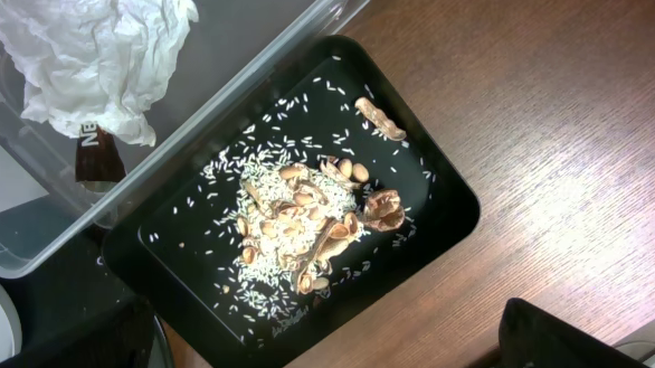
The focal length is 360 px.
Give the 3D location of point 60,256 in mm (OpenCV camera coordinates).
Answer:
(-255, 70, 342)

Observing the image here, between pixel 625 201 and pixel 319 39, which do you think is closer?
pixel 319 39

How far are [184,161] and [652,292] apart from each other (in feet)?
1.457

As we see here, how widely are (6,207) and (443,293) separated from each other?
36.5 cm

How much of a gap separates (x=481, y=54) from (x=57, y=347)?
0.319 metres

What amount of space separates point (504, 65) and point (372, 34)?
0.111 metres

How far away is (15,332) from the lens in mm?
348

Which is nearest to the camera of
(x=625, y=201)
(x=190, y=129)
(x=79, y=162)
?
(x=190, y=129)

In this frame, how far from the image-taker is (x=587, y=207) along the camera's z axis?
32.2 centimetres

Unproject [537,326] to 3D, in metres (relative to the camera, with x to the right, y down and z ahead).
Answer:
(0.046, 0.031, 0.079)

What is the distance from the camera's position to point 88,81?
0.236m

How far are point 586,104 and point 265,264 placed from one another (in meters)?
0.310

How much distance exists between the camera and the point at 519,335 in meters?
0.086

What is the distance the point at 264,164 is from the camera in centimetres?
31.7

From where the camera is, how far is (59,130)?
23.8 centimetres

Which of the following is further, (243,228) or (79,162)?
(243,228)

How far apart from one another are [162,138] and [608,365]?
12.75 inches

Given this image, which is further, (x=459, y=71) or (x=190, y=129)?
(x=459, y=71)

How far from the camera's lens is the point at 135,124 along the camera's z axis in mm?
239

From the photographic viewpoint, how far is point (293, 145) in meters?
0.313

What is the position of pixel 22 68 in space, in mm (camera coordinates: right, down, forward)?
(-206, -78, 241)

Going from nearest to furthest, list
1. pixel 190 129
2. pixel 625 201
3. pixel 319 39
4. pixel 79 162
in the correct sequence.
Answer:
pixel 190 129
pixel 79 162
pixel 319 39
pixel 625 201

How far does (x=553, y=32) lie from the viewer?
0.290 meters
